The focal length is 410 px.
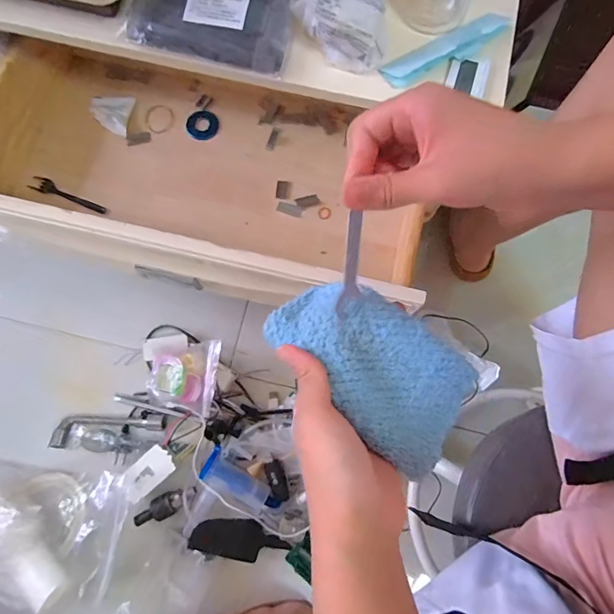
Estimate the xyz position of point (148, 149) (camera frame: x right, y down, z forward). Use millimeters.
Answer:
(-219, -217, 563)

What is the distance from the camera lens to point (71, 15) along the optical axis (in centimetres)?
42.7

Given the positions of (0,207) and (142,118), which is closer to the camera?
(0,207)

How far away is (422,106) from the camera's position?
0.715ft

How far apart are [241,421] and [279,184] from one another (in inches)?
14.08

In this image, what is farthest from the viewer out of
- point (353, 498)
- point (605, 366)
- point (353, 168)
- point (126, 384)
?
point (126, 384)

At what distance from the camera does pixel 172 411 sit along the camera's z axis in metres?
0.635

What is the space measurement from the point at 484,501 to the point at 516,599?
115 millimetres

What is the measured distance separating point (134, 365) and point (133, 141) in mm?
340

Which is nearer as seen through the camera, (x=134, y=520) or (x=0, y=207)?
(x=0, y=207)

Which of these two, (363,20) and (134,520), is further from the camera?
(134,520)

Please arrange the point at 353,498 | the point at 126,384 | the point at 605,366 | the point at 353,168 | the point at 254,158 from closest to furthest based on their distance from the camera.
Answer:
the point at 353,498 < the point at 353,168 < the point at 605,366 < the point at 254,158 < the point at 126,384

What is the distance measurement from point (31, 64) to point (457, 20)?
0.525m

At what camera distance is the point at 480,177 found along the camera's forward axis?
21.1 centimetres

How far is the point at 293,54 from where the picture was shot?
1.395 ft

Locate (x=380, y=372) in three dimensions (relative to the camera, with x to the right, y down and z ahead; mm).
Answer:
(47, 42, 262)

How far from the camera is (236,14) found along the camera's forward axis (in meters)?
0.400

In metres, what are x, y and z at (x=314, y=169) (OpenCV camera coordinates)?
(0.010, -0.187, 0.551)

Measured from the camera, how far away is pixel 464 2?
436 millimetres

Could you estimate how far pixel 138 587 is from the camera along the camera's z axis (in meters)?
0.532

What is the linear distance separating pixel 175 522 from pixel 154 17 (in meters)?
0.643

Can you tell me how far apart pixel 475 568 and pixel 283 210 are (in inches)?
17.48

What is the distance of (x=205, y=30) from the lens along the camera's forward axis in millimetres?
404
